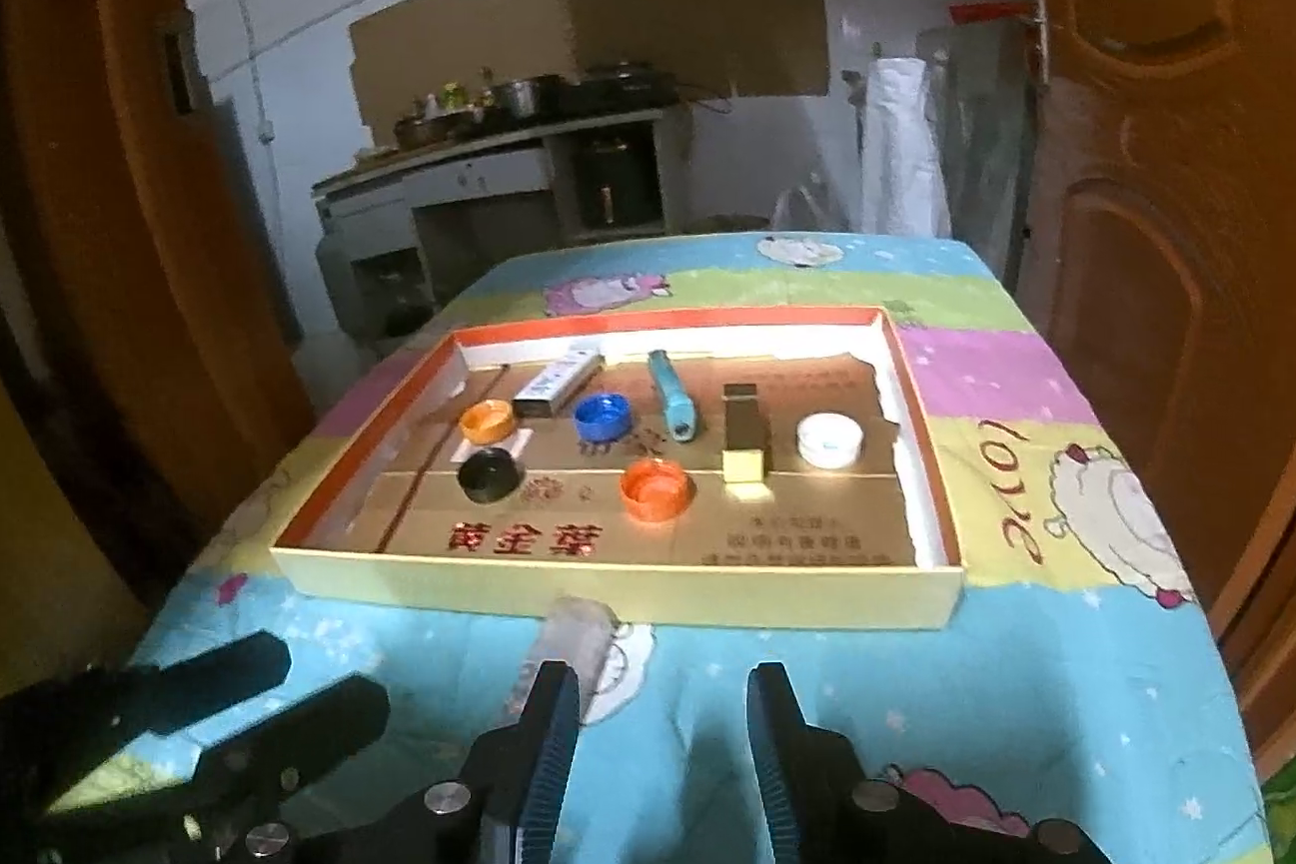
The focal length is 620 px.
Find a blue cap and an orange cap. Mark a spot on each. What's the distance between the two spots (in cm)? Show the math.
Blue cap: at (603, 418), depth ≈ 32.2 cm
Orange cap: at (657, 487), depth ≈ 28.5 cm
Offset across the image ≈ 4.9 cm
Depth offset = 32.2 − 28.5 = 3.7 cm
Total distance = √(offset across the image² + depth offset²) = √(4.9² + 3.7²) = 6.1 cm
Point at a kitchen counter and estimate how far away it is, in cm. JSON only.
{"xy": [499, 166], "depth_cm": 154.9}
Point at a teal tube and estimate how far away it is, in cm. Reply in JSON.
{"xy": [672, 396], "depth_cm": 30.4}
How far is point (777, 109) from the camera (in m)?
1.74
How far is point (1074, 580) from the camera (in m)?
0.22
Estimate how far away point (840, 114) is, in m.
1.71
